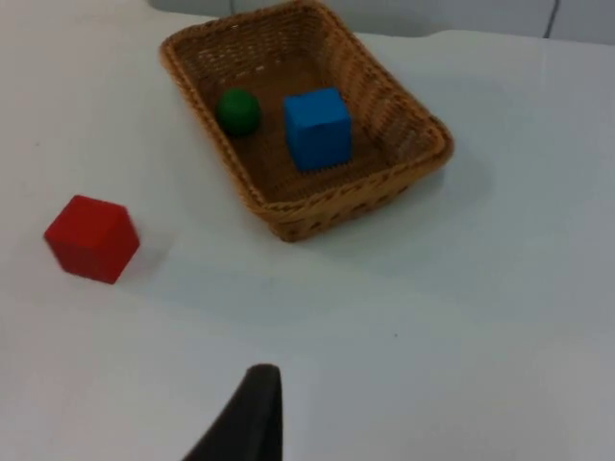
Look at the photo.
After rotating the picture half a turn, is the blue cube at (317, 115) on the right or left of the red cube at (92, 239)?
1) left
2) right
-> 1) left
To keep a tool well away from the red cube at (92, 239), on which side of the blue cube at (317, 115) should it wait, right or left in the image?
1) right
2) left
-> 1) right
